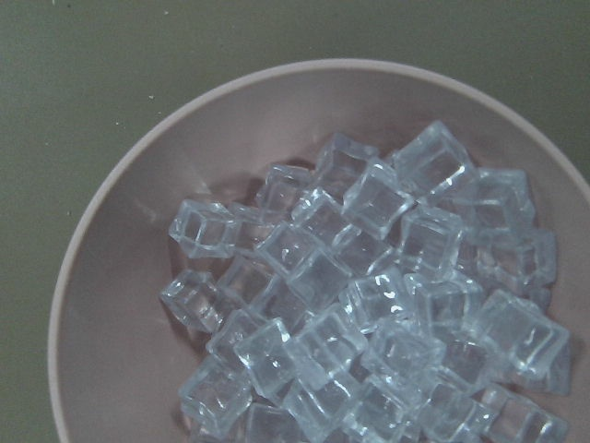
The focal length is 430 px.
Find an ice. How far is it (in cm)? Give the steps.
Location: (375, 200)
Edges: (359, 226), (396, 176)
Size in pixels = sqrt((396 - 359)^2 + (226 - 176)^2) = 62 px
Real size ≈ 2.6 cm
Depth = focal length * real size / size in pixels = 430 * 2.6 / 62 = 18.0 cm
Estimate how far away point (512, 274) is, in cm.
17.8
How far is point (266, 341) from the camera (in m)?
0.18
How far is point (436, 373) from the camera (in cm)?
17.3
